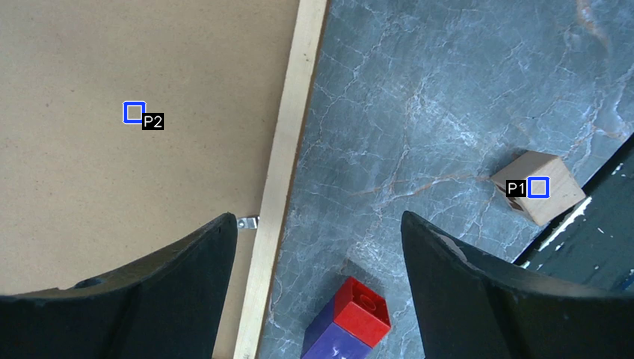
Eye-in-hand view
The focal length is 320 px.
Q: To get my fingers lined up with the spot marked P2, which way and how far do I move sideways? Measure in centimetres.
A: 12.3 cm to the left.
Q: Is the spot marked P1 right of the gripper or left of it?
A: Right.
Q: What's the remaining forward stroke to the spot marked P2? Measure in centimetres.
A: 9.3 cm.
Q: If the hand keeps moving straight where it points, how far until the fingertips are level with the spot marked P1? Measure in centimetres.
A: 2.9 cm.
